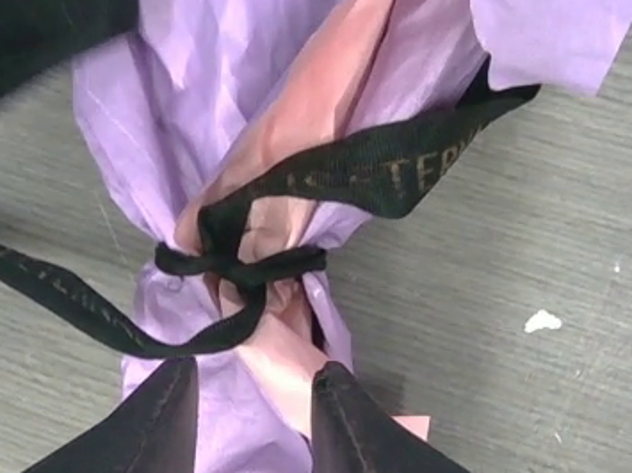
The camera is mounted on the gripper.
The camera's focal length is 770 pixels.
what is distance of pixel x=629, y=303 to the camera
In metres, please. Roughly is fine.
The depth is 0.24 metres.
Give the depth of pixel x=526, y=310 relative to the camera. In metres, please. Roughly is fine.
It's about 0.24 metres away.
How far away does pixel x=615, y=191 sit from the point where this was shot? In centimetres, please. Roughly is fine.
24 centimetres from the camera.
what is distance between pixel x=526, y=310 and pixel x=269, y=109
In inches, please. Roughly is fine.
4 inches or so.
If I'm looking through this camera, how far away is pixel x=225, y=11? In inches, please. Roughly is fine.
Estimated at 8 inches.
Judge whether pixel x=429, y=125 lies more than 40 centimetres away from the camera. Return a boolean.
false
